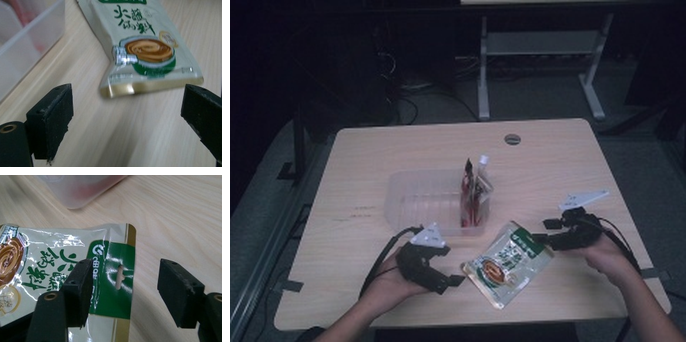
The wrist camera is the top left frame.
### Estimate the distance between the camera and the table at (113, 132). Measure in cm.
Approximately 13.6 centimetres.

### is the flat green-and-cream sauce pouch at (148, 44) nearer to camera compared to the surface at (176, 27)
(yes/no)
Yes.

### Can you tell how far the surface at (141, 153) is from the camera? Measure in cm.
Approximately 13.2 centimetres.

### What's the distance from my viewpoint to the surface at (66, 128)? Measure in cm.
Approximately 8.6 centimetres.

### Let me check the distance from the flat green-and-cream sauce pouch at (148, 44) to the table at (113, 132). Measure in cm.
Approximately 10.2 centimetres.

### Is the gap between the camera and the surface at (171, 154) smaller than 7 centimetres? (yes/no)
No.

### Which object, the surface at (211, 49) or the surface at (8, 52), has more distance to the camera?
The surface at (211, 49).

